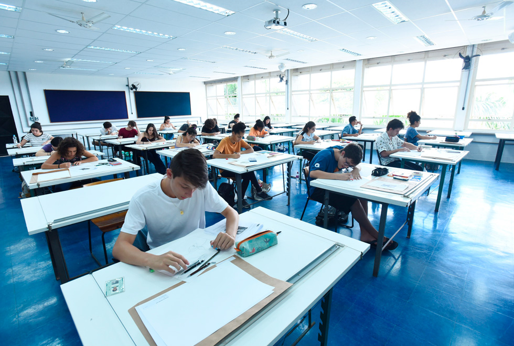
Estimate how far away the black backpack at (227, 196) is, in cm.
354.1
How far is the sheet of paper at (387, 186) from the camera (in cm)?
217.8
